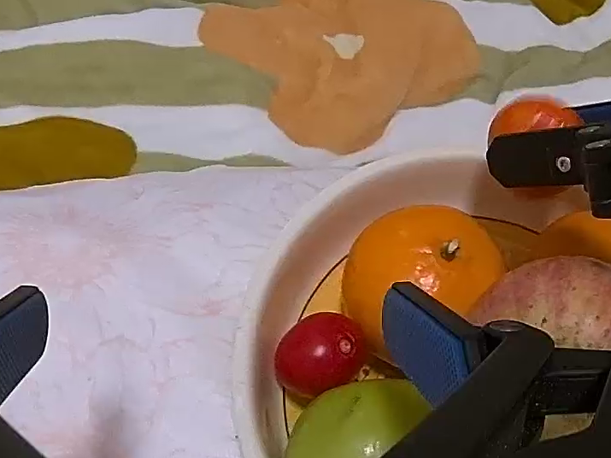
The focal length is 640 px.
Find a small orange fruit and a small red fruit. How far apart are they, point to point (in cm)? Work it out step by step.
Small orange fruit: pixel (437, 249), depth: about 20.2 cm
Small red fruit: pixel (319, 354), depth: about 19.6 cm
Gap in the image plane: about 5.2 cm
Depth gap = 20.2 - 19.6 = 0.6 cm
Distance = sqrt(gap in the image plane^2 + depth gap^2) = sqrt(5.2^2 + 0.6^2) = 5.2 cm
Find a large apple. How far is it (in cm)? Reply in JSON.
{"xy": [579, 299], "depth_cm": 14.4}
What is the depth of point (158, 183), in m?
0.31
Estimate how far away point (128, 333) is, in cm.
23.8
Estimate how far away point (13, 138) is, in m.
0.54
